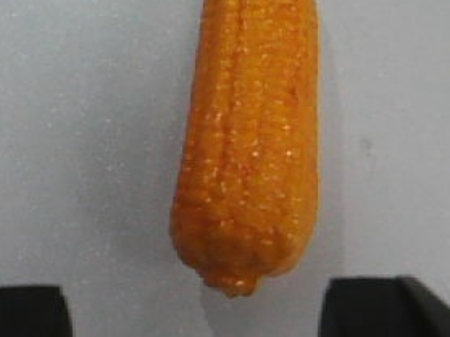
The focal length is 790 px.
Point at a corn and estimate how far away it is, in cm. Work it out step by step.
Location: (244, 205)
Endpoints: (191, 93), (317, 113)
Size in the image = √((317 − 191)² + (113 − 93)²) = 128 px
Actual size ≈ 4.1 cm
Distance = focal length × actual size / size in the image = 790 × 4.1 / 128 = 25.3 cm
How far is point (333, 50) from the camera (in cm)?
29.9
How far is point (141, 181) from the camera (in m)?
0.289
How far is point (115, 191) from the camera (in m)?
0.289
